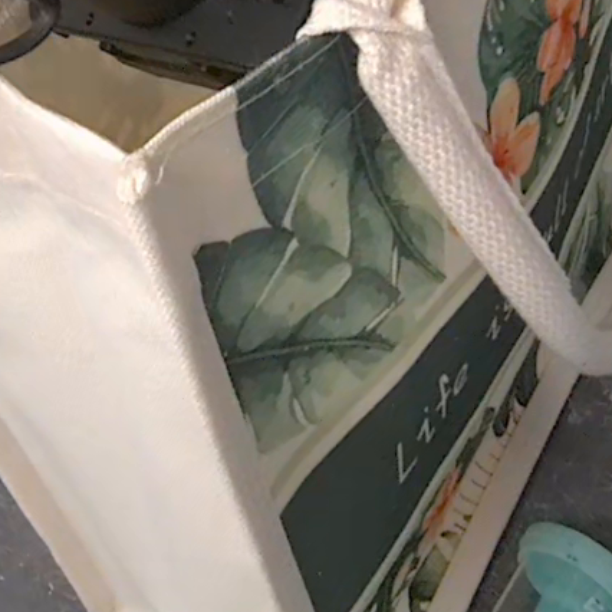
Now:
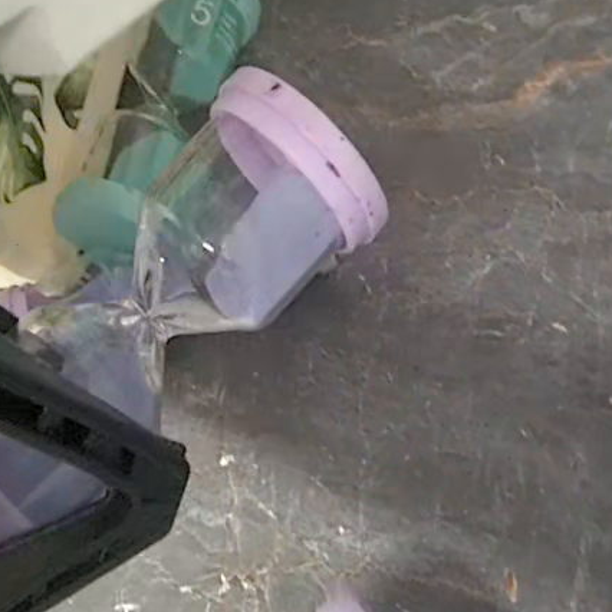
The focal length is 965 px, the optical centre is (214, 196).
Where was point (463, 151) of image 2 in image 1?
out of view
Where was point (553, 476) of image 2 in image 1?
out of view
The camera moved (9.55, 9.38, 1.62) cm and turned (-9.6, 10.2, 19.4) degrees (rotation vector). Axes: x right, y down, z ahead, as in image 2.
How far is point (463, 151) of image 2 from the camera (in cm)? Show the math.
Same point in image 1: out of view, so can't triangulate
Estimated depth ≈ 31.4 cm
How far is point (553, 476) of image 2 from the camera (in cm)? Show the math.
Same point in image 1: out of view, so can't triangulate
Estimated depth ≈ 25.5 cm
